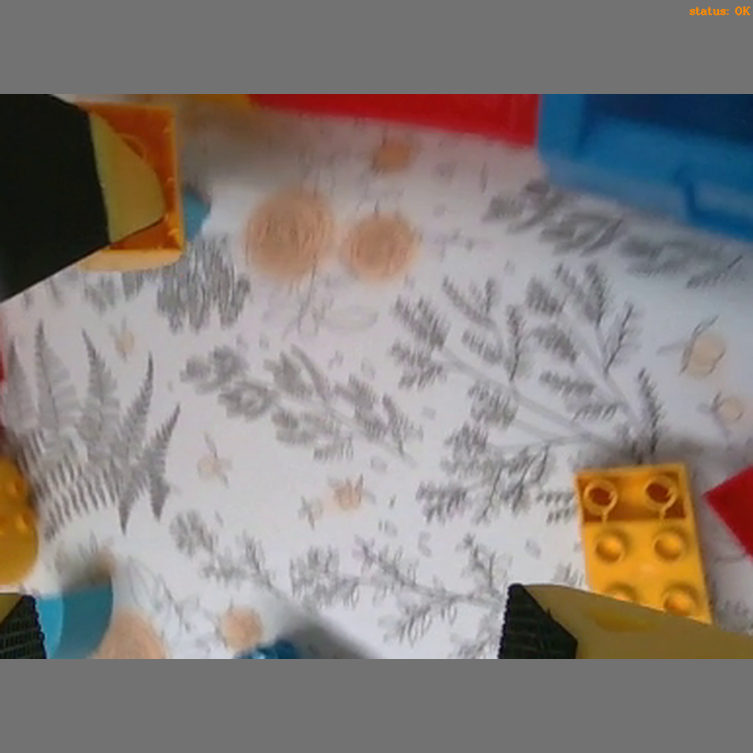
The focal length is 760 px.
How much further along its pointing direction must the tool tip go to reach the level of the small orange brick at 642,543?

10.6cm

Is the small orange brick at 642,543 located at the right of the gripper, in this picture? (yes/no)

yes

